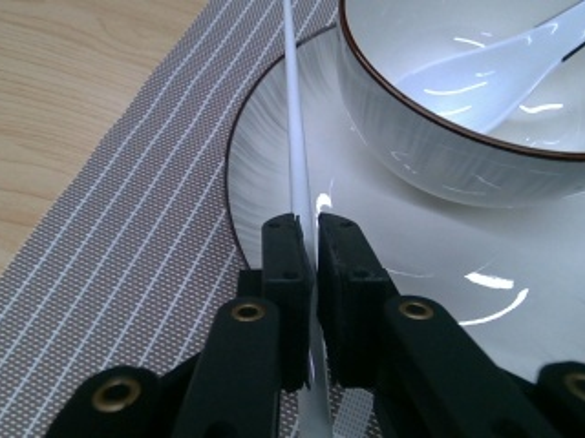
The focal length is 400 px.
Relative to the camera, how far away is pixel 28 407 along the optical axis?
5.67 inches

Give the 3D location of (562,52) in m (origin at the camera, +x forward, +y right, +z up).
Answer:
(0.148, 0.097, 0.061)

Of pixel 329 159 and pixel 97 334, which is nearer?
pixel 97 334

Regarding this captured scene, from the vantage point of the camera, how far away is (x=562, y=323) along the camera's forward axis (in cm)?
15.1

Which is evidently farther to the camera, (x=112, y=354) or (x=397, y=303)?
(x=112, y=354)

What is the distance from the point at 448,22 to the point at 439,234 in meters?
0.09

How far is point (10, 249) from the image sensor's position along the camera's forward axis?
0.563ft

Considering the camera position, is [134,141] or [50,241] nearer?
[50,241]

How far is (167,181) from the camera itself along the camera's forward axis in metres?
0.19

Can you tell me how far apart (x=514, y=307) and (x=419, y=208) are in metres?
0.05

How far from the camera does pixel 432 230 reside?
17.0 centimetres

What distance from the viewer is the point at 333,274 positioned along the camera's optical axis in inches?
3.23

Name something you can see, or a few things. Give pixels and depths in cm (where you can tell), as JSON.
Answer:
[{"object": "white chopstick", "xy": [295, 137]}, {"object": "white spoon", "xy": [490, 73], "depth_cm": 16.1}, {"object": "white plate", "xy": [472, 256], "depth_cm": 16.5}, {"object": "grey striped placemat", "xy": [116, 274], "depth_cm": 16.7}, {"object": "white bowl", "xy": [481, 156], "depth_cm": 11.1}]

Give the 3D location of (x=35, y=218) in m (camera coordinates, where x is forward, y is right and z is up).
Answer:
(0.178, -0.120, 0.000)

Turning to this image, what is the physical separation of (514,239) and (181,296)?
0.460ft

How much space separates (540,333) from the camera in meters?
0.15

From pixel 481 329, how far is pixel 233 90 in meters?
0.16

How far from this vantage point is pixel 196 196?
18.4cm
